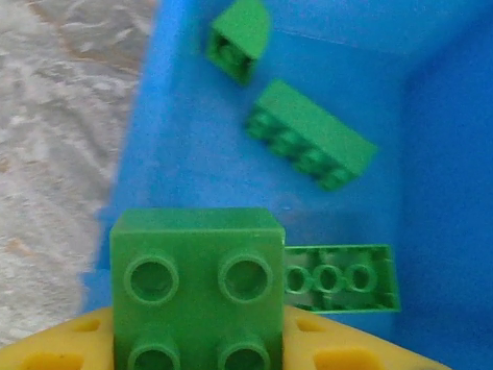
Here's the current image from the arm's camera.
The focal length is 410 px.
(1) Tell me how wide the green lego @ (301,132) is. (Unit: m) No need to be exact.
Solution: about 0.03 m
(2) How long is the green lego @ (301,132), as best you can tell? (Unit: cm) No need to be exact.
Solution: about 6 cm
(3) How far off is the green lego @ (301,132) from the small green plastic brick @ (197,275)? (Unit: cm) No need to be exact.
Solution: about 15 cm
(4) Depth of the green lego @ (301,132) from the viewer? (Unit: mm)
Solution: about 206 mm
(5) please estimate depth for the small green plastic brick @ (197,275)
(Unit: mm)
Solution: about 71 mm
